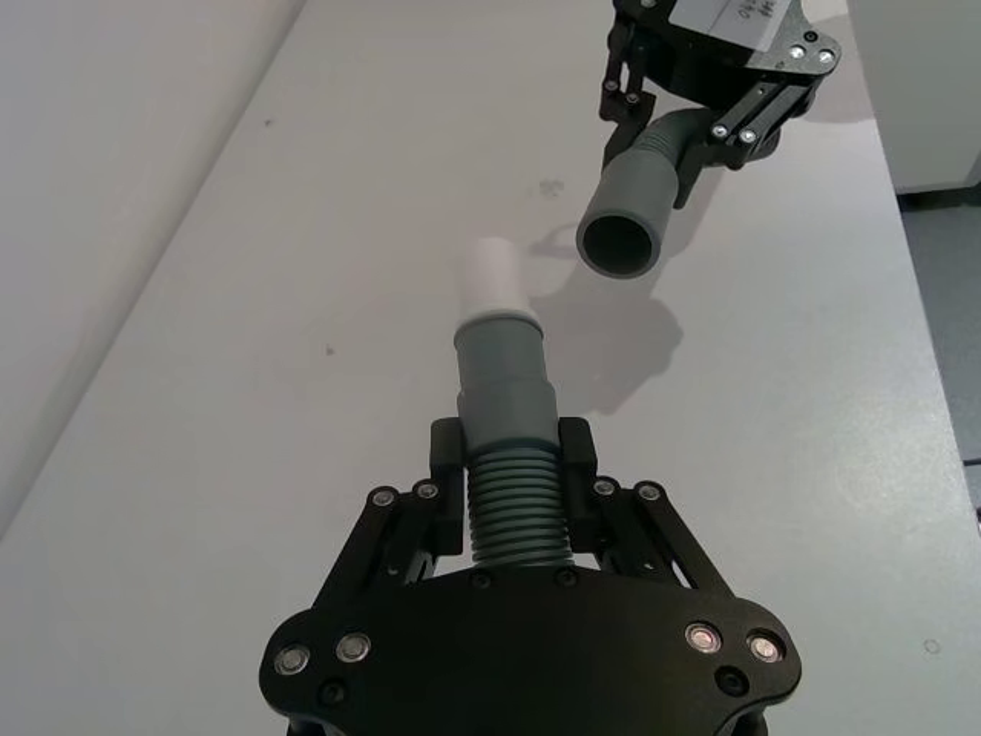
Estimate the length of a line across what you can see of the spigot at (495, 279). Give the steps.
Actual span ≈ 1.7 cm
Opposite edges: (460, 282), (520, 278)
Span in the image = √((520 − 460)² + (282 − 278)²) = 60 px
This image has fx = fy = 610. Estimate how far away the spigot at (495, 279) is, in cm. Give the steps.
Distance = focal length × actual span / span in the image = 610 × 1.7 / 60 = 17.3 cm
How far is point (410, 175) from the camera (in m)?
0.43
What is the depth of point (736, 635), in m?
0.10
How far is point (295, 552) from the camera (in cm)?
27.1
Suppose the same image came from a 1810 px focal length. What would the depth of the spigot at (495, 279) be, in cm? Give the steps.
Distance = focal length × actual span / span in the image = 1810 × 1.7 / 60 = 51.3 cm
